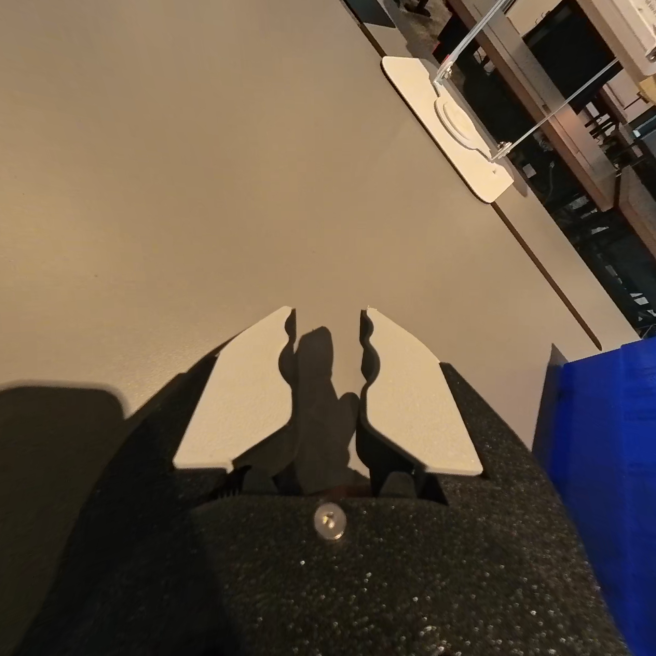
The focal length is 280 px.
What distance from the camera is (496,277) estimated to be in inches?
11.91

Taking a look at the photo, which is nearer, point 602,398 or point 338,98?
point 602,398

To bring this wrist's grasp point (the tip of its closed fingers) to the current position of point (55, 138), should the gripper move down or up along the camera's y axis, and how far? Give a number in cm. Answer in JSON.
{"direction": "up", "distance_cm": 8.2}

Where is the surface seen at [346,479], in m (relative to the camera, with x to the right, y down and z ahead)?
(0.010, 0.081, 0.147)

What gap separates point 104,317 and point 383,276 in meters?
0.173

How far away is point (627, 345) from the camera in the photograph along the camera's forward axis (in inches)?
10.26

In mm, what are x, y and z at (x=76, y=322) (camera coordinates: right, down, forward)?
(-105, -2, 114)

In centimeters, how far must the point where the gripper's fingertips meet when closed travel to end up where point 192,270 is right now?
7.3

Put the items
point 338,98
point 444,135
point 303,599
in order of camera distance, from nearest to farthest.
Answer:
point 303,599 < point 338,98 < point 444,135

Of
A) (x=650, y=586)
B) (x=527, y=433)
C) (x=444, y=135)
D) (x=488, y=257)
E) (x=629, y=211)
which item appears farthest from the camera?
(x=629, y=211)

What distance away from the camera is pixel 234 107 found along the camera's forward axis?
199mm

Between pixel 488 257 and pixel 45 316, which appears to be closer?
pixel 45 316

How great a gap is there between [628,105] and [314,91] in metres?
6.566

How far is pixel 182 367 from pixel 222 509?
0.304 feet

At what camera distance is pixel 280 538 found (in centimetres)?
4.6

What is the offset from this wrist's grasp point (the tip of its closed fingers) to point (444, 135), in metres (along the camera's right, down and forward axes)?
(0.151, -0.238, 0.211)

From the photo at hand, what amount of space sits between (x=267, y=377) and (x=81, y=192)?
0.136 metres

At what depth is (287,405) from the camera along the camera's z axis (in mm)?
75

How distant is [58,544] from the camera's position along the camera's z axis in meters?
0.092

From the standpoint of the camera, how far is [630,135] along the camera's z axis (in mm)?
2402

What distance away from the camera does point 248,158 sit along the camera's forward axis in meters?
0.189

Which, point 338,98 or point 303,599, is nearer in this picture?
point 303,599

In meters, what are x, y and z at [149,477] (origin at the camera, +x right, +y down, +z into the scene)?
(-0.038, 0.032, 0.058)

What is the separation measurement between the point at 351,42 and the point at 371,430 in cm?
44.0

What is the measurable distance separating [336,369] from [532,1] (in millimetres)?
7639

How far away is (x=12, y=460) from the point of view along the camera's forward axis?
0.094 metres

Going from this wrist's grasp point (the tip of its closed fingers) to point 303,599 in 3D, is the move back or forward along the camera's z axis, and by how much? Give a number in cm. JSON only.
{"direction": "back", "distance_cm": 10.3}
